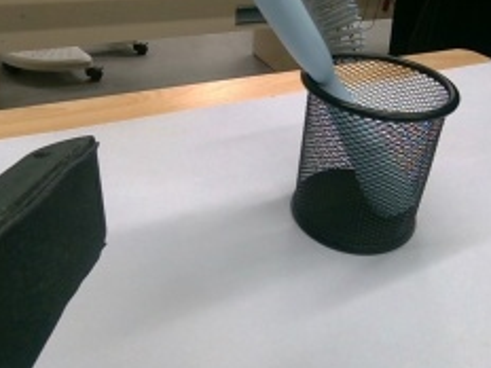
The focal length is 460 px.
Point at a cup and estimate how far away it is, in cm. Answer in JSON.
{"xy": [371, 134], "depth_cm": 23.5}
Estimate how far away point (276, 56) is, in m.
2.060
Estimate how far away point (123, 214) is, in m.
0.292
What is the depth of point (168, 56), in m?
2.177
